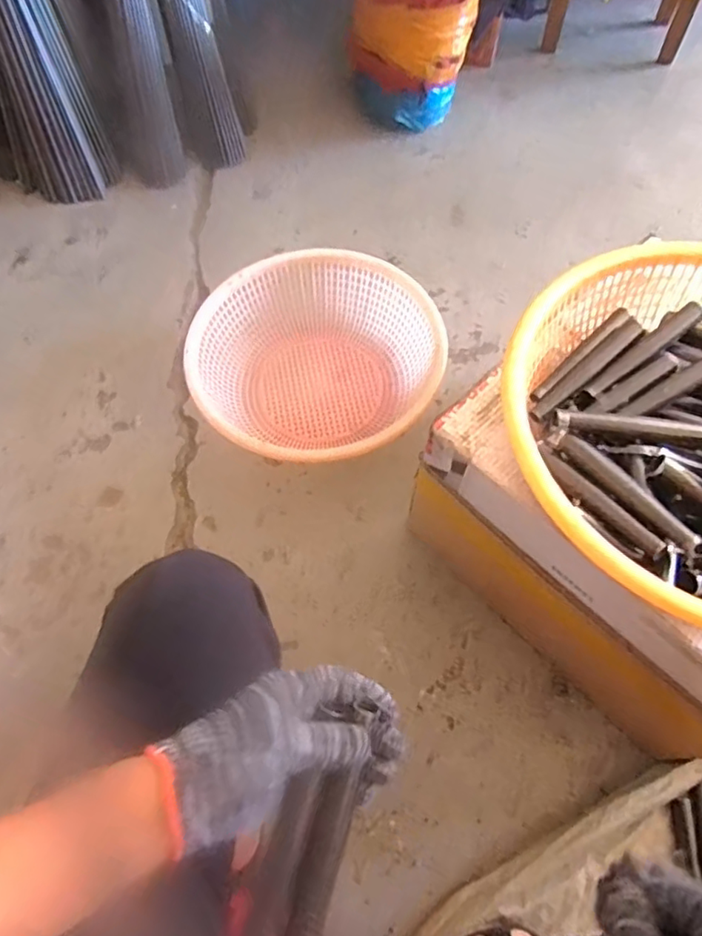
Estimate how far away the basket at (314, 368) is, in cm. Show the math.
Edges: (183, 355), (448, 355)
Actual size ~ 44.4 cm
Size in the image = 448 - 183 = 265 px
Focal length ~ 590 px
Depth = focal length * actual size / size in the image = 590 * 44.4 / 265 = 98.9 cm
